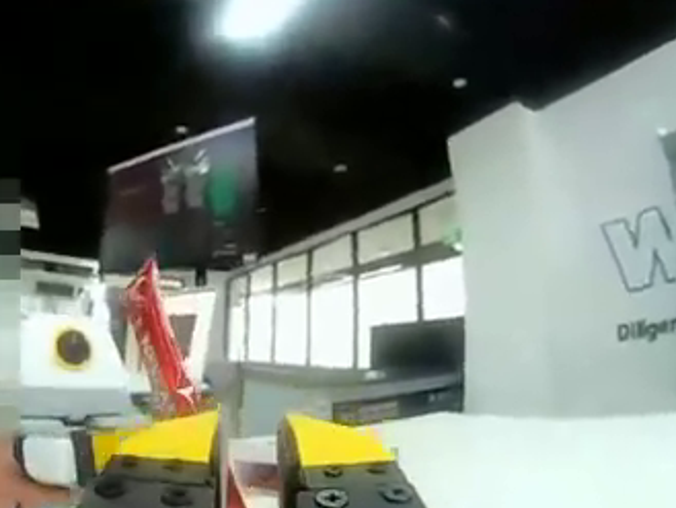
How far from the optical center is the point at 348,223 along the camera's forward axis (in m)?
4.935

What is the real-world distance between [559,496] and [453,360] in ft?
9.858

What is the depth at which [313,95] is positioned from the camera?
2.770 m

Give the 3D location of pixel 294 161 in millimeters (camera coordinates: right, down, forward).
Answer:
(-355, -776, 3598)

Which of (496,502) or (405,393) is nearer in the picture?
(496,502)

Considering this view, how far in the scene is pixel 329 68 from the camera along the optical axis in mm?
2514

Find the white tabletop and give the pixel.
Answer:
[660, 502]

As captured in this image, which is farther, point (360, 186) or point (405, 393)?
point (360, 186)

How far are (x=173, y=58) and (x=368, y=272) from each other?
3.067 m

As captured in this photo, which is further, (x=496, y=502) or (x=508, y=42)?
(x=508, y=42)

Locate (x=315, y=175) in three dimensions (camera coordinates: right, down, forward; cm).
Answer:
(-19.6, -69.5, 385.4)

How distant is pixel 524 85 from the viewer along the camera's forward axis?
262.4 cm

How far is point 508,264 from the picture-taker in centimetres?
270.7

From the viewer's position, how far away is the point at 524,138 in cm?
266.7

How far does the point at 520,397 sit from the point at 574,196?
1279 mm

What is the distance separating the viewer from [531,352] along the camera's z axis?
2490mm

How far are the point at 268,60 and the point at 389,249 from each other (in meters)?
2.593

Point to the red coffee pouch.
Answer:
(165,346)

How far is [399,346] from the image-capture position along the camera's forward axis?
153.18 inches
